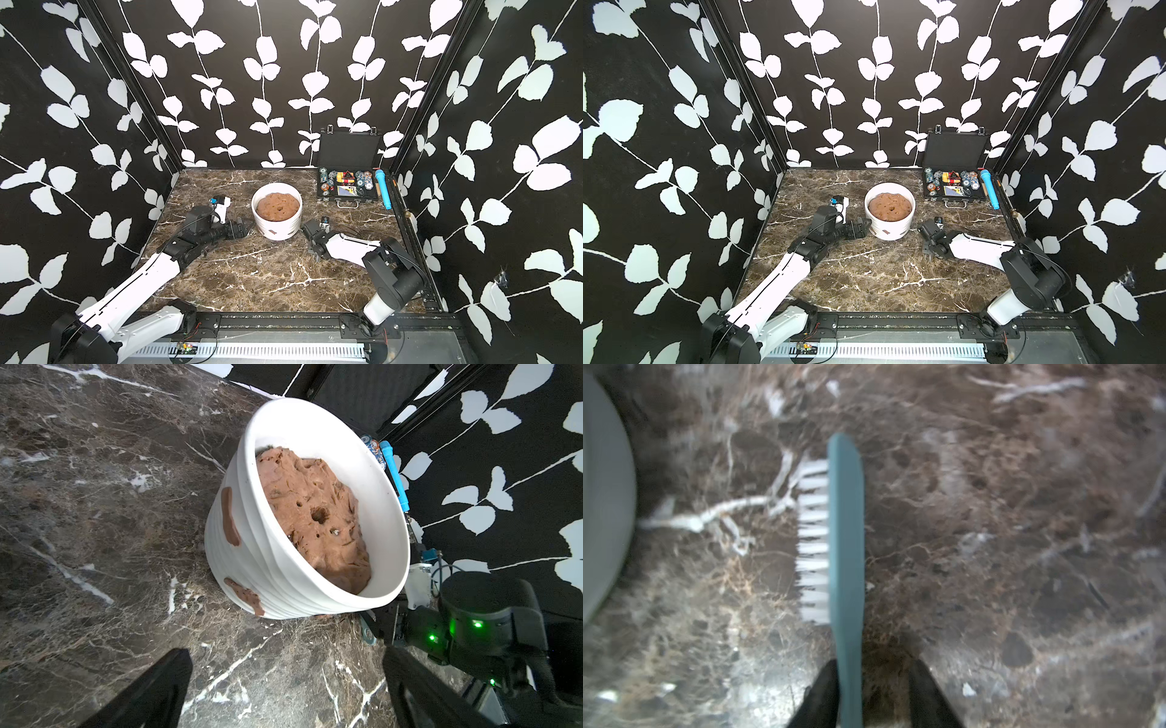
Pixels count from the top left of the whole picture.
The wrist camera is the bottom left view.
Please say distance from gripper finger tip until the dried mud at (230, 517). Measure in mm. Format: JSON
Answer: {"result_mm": 101}
